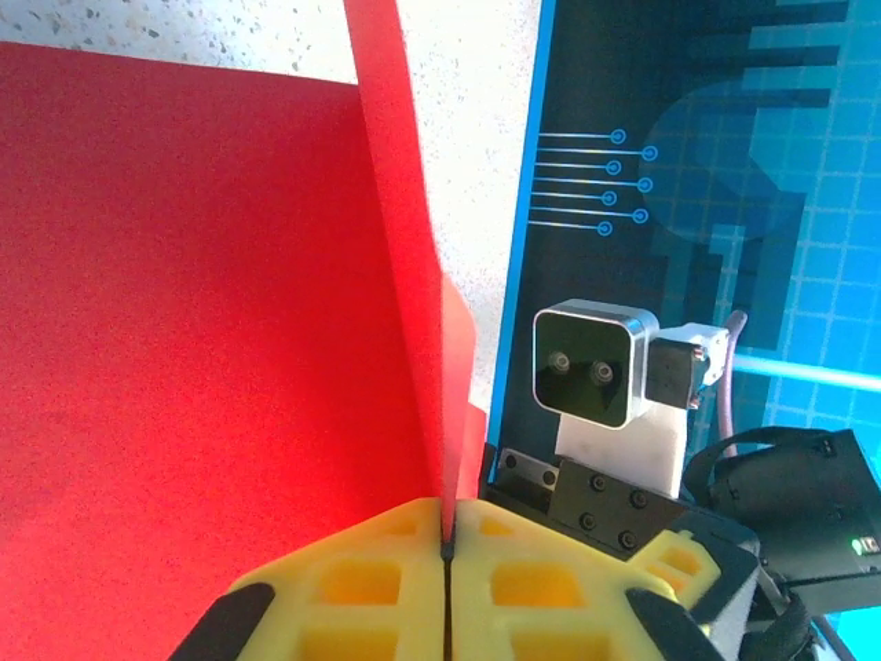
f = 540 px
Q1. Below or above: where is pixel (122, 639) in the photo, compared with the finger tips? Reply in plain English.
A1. Pixel (122, 639) appears below the finger tips in the photo.

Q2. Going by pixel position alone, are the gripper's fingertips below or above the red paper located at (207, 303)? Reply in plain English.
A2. The gripper's fingertips appear below the red paper located at (207, 303) in the 2D image.

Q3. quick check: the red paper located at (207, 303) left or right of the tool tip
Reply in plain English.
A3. Compared with the jaws, the red paper located at (207, 303) is off to the left.

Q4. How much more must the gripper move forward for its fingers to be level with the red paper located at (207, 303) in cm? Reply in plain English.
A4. In the gripper's forward direction, the gap from the tips to the red paper located at (207, 303) measures 10.4 centimeters.

